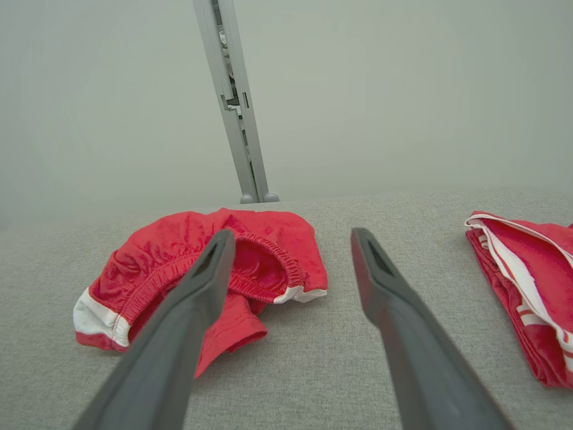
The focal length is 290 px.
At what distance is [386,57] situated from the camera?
2.034 feet

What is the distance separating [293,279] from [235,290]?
4.9cm

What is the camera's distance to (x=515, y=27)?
57.0 cm

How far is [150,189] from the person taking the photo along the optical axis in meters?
0.85

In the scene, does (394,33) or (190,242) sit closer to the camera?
(190,242)

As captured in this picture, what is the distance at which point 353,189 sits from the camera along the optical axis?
0.78m

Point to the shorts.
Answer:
[187, 263]

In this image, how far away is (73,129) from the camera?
779 millimetres

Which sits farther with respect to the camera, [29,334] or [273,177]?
[273,177]

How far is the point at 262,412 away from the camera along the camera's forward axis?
0.657 feet

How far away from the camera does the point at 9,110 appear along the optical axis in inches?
30.20

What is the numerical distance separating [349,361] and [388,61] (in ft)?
2.02

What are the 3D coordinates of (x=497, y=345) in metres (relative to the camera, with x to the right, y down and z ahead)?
(0.157, 0.097, 0.219)

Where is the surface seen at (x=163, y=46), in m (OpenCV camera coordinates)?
(-0.278, -0.383, 0.653)

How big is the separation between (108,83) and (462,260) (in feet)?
2.71

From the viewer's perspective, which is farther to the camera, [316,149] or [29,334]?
[316,149]

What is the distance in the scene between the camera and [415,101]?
2.157 feet

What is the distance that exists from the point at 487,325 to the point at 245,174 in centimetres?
65.3
